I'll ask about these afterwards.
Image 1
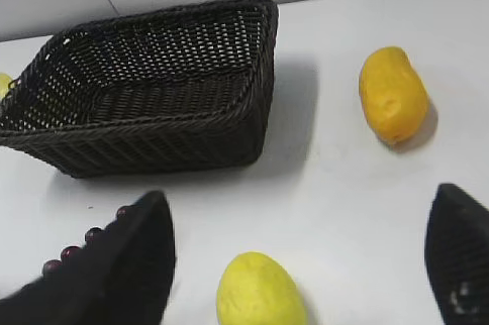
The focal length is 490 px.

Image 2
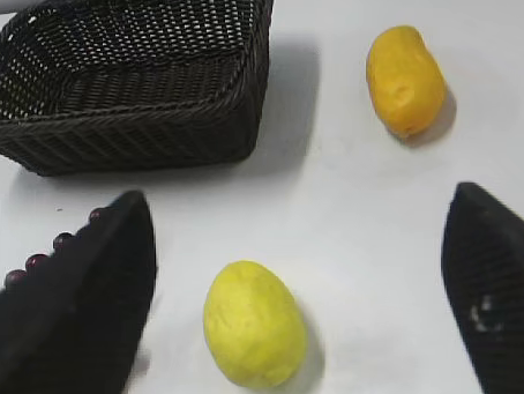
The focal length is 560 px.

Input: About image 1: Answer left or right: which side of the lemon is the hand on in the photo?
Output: left
